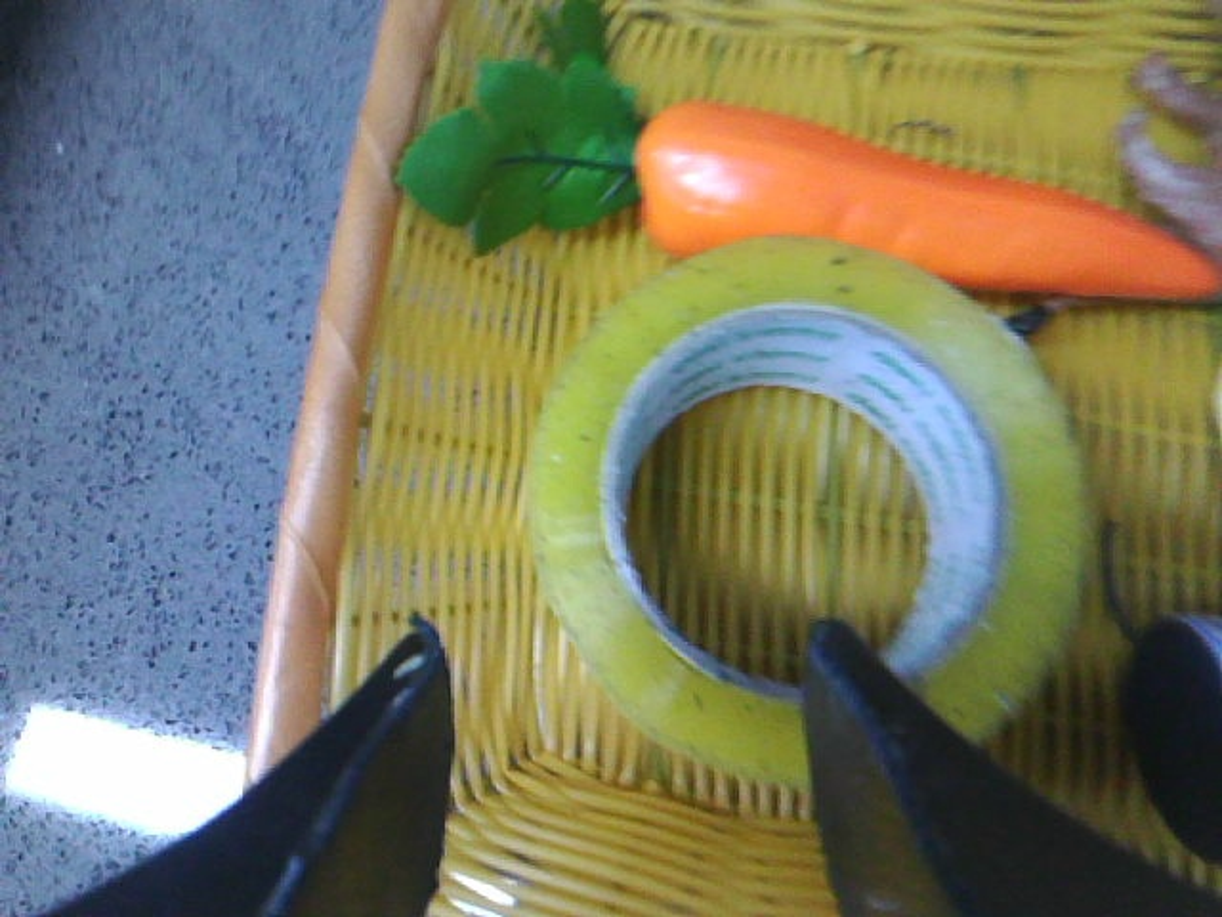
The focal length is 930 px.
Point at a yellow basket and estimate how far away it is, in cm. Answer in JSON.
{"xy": [363, 383], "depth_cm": 20.1}
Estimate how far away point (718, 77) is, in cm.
27.6
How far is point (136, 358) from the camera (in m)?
0.272
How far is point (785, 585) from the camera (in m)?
0.236
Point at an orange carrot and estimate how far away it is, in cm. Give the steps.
Position in the image: (917, 203)
Opposite edges: (635, 171), (1170, 233)
Span in the image = √((1170 - 635)² + (233 - 171)²) = 539 px
Physical span ≈ 13.1 cm
Depth = focal length × physical span / span in the image = 930 × 13.1 / 539 = 22.6 cm
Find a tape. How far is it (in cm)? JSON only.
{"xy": [802, 505], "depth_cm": 24.2}
